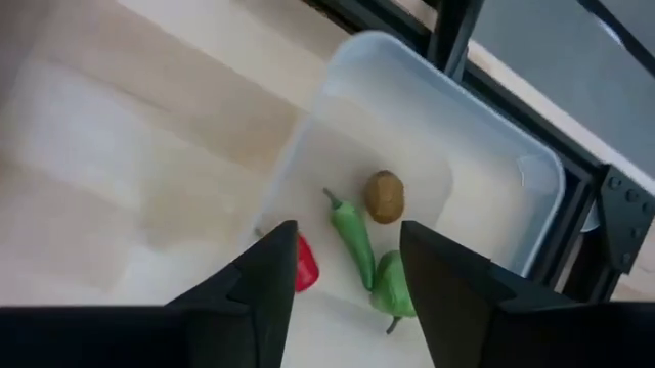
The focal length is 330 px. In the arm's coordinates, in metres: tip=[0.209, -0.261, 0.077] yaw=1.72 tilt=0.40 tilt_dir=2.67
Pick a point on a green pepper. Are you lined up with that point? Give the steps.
Green pepper: at (392, 281)
Spot straight below the gripper: (309, 209)
Error right in the image ~ 0.044 m
Error up in the image ~ -0.040 m
Image right, in the arm's axes = (cos(yaw), sin(yaw)) = (cos(1.72), sin(1.72)) = (-0.149, 0.989)
Image up, in the arm's axes = (-sin(yaw), cos(yaw)) = (-0.989, -0.149)
Move = error right * image right + error up * image up = 0.044 * (-0.149, 0.989) + (-0.040) * (-0.989, -0.149) = (0.033, 0.049) m
Target = tip + move = (0.209, -0.261) + (0.033, 0.049) = (0.242, -0.212) m
Length of the move = sqrt(0.033**2 + 0.049**2) = 0.059 m
Lined up (within 0.02 m)? 0.059 >= 0.02, so no
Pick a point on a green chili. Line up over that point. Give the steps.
Green chili: at (352, 235)
Spot straight below the gripper: (309, 209)
Error right in the image ~ 0.023 m
Error up in the image ~ -0.015 m
Image right, in the arm's axes = (cos(yaw), sin(yaw)) = (cos(1.72), sin(1.72)) = (-0.149, 0.989)
Image up, in the arm's axes = (-sin(yaw), cos(yaw)) = (-0.989, -0.149)
Move = error right * image right + error up * image up = 0.023 * (-0.149, 0.989) + (-0.015) * (-0.989, -0.149) = (0.011, 0.025) m
Target = tip + move = (0.209, -0.261) + (0.011, 0.025) = (0.220, -0.236) m
Length of the move = sqrt(0.011**2 + 0.025**2) = 0.027 m
Lined up already (within 0.02 m)? 0.027 >= 0.02, so no
